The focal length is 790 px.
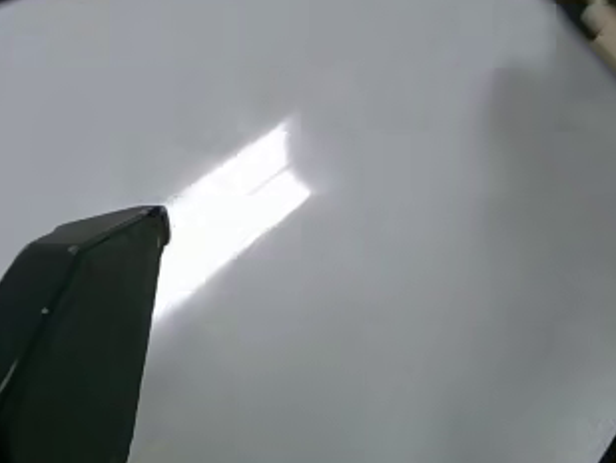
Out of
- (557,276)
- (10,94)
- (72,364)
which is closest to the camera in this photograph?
(72,364)

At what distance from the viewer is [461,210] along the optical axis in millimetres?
229

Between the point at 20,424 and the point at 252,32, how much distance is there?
6.96 inches

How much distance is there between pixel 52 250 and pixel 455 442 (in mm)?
143

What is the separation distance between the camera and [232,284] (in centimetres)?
19.3

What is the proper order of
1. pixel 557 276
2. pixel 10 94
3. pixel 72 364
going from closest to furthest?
pixel 72 364 < pixel 10 94 < pixel 557 276

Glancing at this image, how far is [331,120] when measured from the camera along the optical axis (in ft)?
0.736

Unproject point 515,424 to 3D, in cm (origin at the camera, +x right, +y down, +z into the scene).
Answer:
(5.4, 5.0, 20.6)

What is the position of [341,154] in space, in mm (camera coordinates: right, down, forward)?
(10, -22, 221)

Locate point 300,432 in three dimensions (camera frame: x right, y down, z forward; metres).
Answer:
(-0.002, 0.045, 0.184)

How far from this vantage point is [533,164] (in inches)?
9.74

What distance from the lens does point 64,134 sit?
0.192 meters

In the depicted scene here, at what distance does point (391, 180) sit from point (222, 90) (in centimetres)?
5.4

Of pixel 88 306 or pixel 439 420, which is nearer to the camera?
pixel 88 306

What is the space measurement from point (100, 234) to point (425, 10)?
7.81 inches

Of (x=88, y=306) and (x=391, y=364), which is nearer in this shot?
(x=88, y=306)

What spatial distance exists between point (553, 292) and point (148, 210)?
0.156 m

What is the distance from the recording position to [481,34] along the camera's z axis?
0.264 meters

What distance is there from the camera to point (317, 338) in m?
0.196

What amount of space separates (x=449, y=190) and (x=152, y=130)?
0.285 ft

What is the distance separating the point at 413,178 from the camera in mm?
227

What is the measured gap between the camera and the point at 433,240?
0.221 meters

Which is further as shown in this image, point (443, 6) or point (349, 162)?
point (443, 6)
